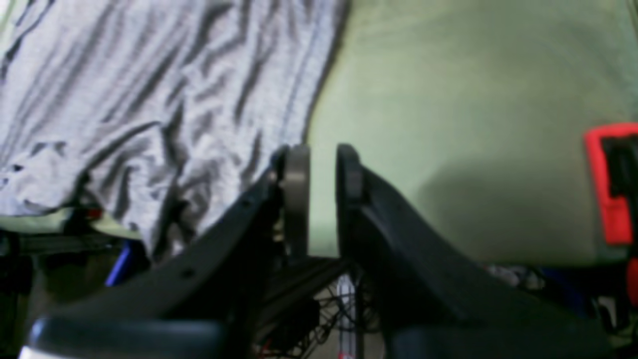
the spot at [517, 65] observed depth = 0.155 m
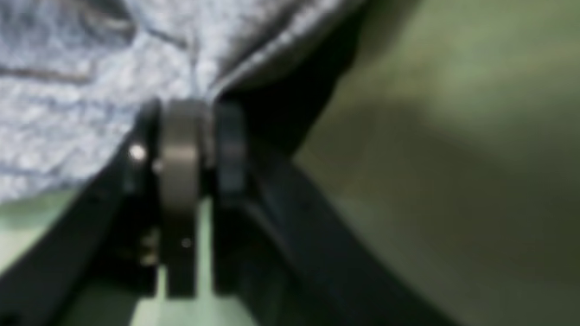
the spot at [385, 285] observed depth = 0.068 m
